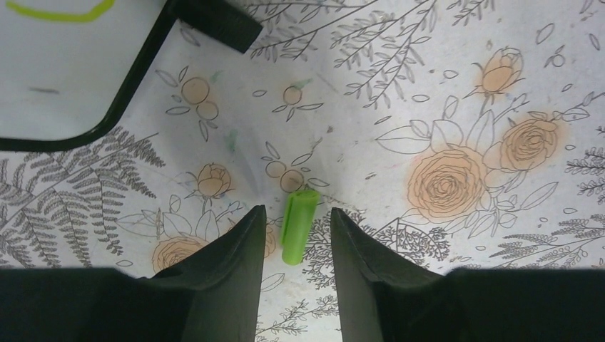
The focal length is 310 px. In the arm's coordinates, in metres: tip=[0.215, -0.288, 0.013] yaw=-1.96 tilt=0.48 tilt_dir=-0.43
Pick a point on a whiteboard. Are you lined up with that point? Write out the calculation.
Whiteboard: pixel (72, 40)
Going straight down, the gripper lands at: (299, 212)
Gap right in the picture ≈ -0.068 m
Gap up in the picture ≈ 0.077 m
Picture right, in the arm's axes = (cos(yaw), sin(yaw)) = (cos(-1.96), sin(-1.96)) = (-0.379, -0.925)
Picture up, in the arm's axes = (-sin(yaw), cos(yaw)) = (0.925, -0.379)
Move = gap right × picture right + gap up × picture up = -0.068 × (-0.379, -0.925) + 0.077 × (0.925, -0.379) = (0.097, 0.034) m
Goal = tip + move = (0.215, -0.288) + (0.097, 0.034) = (0.312, -0.254) m
Distance to move = √(0.097² + 0.034²) = 0.103 m
Lined up (within 0.02 m)? 0.103 ≥ 0.02, so no
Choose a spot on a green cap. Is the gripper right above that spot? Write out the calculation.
Green cap: pixel (303, 199)
Going straight down, the gripper lands at: (299, 212)
Gap right in the picture ≈ 0.002 m
Gap up in the picture ≈ 0.006 m
Picture right, in the arm's axes = (cos(yaw), sin(yaw)) = (cos(-1.96), sin(-1.96)) = (-0.379, -0.925)
Picture up, in the arm's axes = (-sin(yaw), cos(yaw)) = (0.925, -0.379)
Move = gap right × picture right + gap up × picture up = 0.002 × (-0.379, -0.925) + 0.006 × (0.925, -0.379) = (0.005, -0.004) m
Goal = tip + move = (0.215, -0.288) + (0.005, -0.004) = (0.220, -0.292) m
Distance to move = √(0.005² + (-0.004)²) = 0.006 m
Lined up (within 0.02 m)? 0.006 < 0.02, so yes
